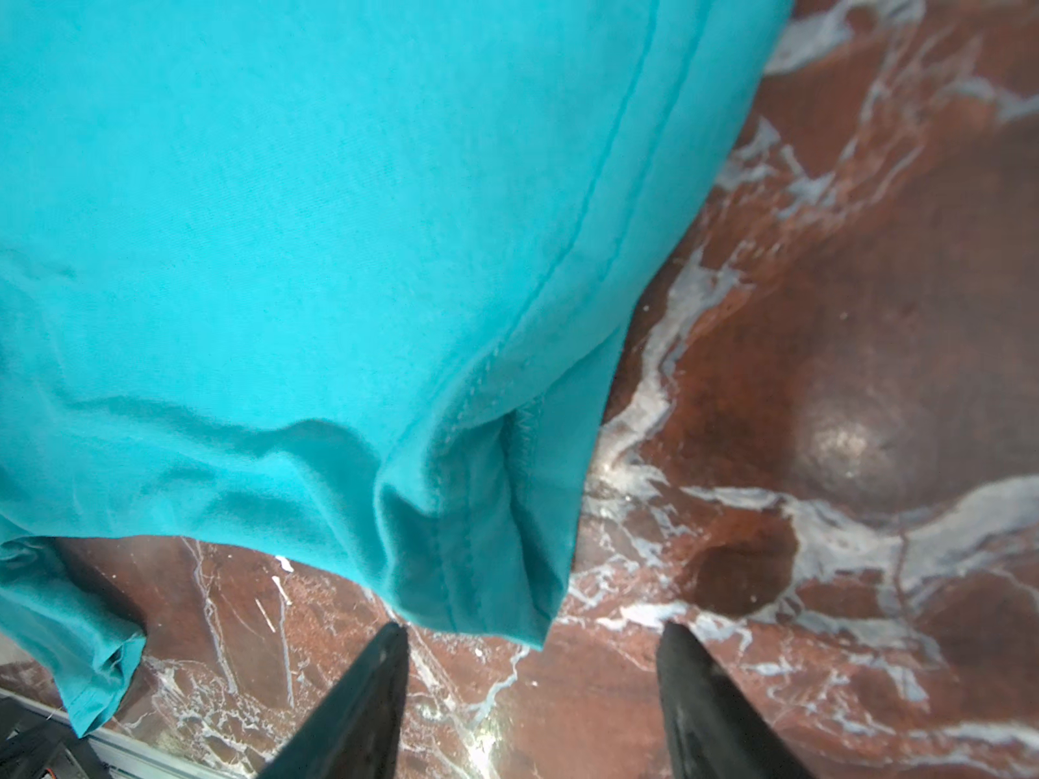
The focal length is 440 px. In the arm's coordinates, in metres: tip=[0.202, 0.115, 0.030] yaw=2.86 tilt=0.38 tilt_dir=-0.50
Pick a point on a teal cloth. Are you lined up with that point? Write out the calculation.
Teal cloth: pixel (299, 236)
Spot straight below the gripper: (548, 586)
Error right in the picture ≈ -0.060 m
Error up in the picture ≈ 0.075 m
Picture right, in the arm's axes = (cos(yaw), sin(yaw)) = (cos(2.86), sin(2.86)) = (-0.961, 0.278)
Picture up, in the arm's axes = (-sin(yaw), cos(yaw)) = (-0.278, -0.961)
Move = error right × picture right + error up × picture up = -0.060 × (-0.961, 0.278) + 0.075 × (-0.278, -0.961) = (0.037, -0.089) m
Goal = tip + move = (0.202, 0.115) + (0.037, -0.089) = (0.239, 0.026) m
Length of the move = √(0.037² + (-0.089)²) = 0.096 m
Lined up (within 0.02 m)? 0.096 ≥ 0.02, so no
